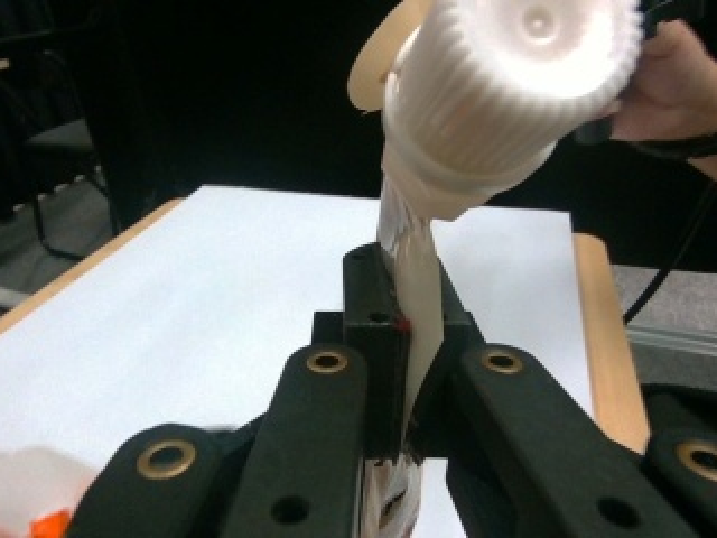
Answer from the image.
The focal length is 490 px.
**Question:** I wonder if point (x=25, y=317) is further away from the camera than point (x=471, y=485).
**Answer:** yes

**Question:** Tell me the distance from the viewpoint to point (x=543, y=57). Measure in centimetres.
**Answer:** 6.2 centimeters

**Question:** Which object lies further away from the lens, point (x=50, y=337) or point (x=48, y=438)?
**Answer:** point (x=50, y=337)

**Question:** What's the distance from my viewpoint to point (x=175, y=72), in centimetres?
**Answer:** 130.7 centimeters

